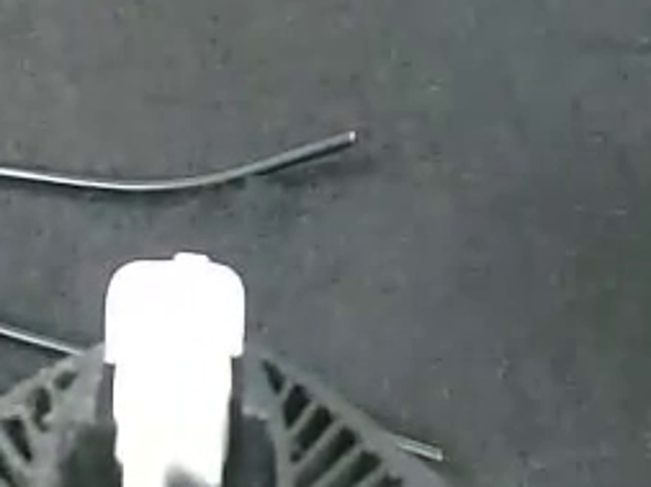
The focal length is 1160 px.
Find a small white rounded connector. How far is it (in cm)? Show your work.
Location: (176, 351)
Endpoints: (111, 396), (232, 396)
Span in the image = 232 − 111 = 121 px
True span ≈ 1.3 cm
Distance = focal length × true span / span in the image = 1160 × 1.3 / 121 = 12.5 cm
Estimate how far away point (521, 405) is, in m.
0.23
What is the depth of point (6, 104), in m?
0.26
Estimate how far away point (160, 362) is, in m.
0.12
